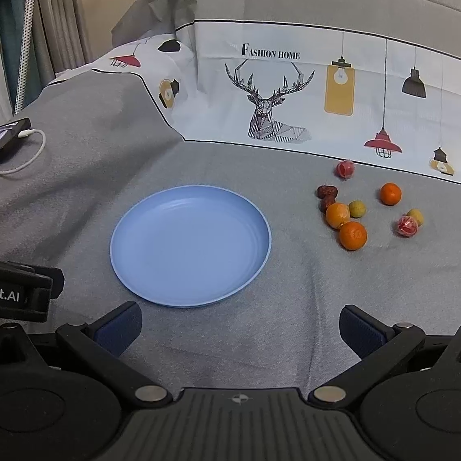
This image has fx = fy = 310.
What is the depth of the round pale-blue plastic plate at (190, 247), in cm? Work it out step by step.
Real size ≈ 19.9 cm
Edges: (109, 246), (270, 246)
Apparent size = 270 - 109 = 161 px
Distance = focal length * real size / apparent size = 310 * 19.9 / 161 = 38.3 cm
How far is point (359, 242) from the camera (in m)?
0.376
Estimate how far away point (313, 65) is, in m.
0.566
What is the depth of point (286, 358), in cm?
28.5
